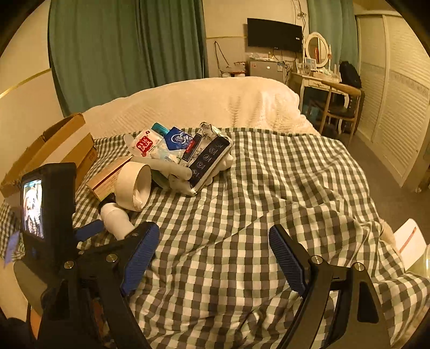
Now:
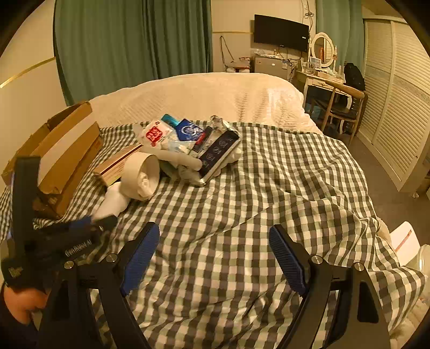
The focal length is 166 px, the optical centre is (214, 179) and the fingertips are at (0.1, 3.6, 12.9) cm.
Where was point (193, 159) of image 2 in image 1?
[183, 168]
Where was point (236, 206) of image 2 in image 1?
[228, 216]
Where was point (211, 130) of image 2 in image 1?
[200, 137]
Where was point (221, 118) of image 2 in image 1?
[210, 125]
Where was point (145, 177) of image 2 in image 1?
[136, 188]
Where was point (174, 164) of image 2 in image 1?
[165, 173]
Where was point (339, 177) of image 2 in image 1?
[338, 179]
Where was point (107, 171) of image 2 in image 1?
[102, 182]
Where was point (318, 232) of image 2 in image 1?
[315, 241]
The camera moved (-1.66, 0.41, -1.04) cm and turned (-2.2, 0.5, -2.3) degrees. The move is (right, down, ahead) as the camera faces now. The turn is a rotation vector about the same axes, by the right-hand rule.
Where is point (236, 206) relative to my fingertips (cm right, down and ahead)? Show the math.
Match in image 1: (228, 216)
Lens distortion: small
Corrected for the turn = (228, 216) rotated by (2.2, -0.5, 2.3) degrees = (225, 210)
Shift in x = 225 - 236 = -11 px
Pixels from centre = 225 - 214 = 11 px
Depth = (focal length * move right - pixels from centre * move ahead) / shift = (166 * (-1.66) - 11 * (-1.04)) / (-11) = (-275.56 - (-11.44)) / (-11) = -264.12 / (-11) = 24.0 cm
Right of the camera = (x - centre x) * depth / focal length = (236 - 214) * 24.0 / 166 = 3.2 cm
Down from the camera = (y - centre y) * depth / focal length = (206 - 179) * 24.0 / 166 = 3.9 cm
Offset = (right, down, depth) - fingertips = (3.2, 3.9, 24.0) - (0.1, 3.6, 12.9) = (3.1, 0.3, 11.1) cm
Is that point where the fingertips would close? no
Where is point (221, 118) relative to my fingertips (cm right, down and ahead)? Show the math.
Match in image 1: (210, 125)
Lens distortion: small
Corrected for the turn = (210, 125) rotated by (2.2, -0.5, 2.3) degrees = (211, 118)
Shift in x = 211 - 221 = -10 px
Pixels from centre = 211 - 214 = -3 px
Depth = (focal length * move right - pixels from centre * move ahead) / shift = (166 * (-1.66) - (-3) * (-1.04)) / (-10) = (-275.56 - 3.12) / (-10) = -278.68 / (-10) = 27.9 cm
Right of the camera ~ 1.3 cm
Down from the camera ~ -10.8 cm
Offset = (right, down, depth) - fingertips = (1.3, -10.8, 27.9) - (0.1, 3.6, 12.9) = (1.2, -14.4, 15.0) cm
Is that point where the fingertips would close? no
